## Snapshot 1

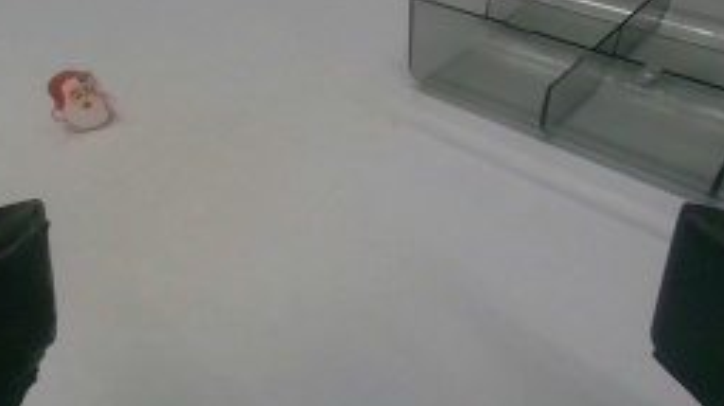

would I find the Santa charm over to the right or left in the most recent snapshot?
Left.
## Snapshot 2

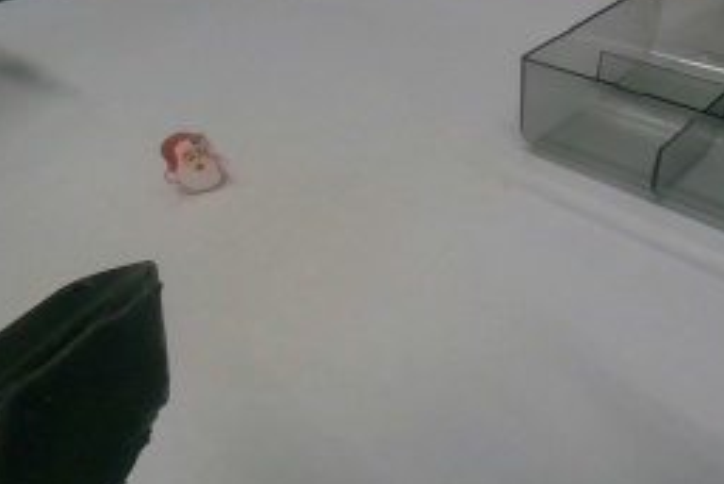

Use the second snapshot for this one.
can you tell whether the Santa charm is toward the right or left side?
Left.
